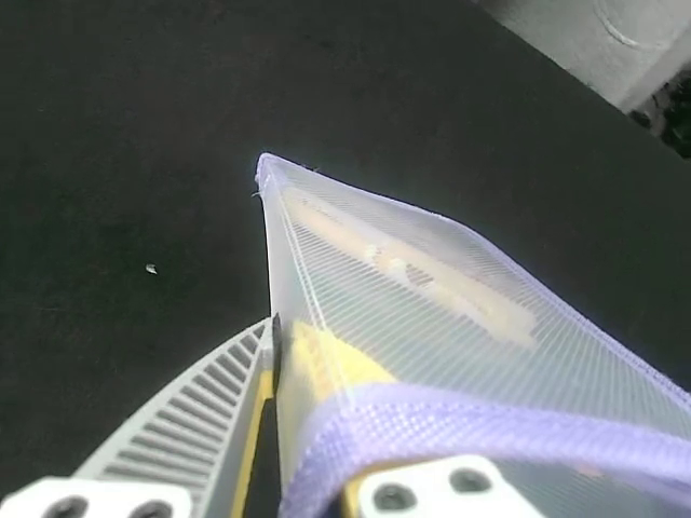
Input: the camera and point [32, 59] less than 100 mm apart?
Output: No
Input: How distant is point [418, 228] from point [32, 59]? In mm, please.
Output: 230 mm
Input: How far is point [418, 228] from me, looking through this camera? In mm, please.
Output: 270 mm
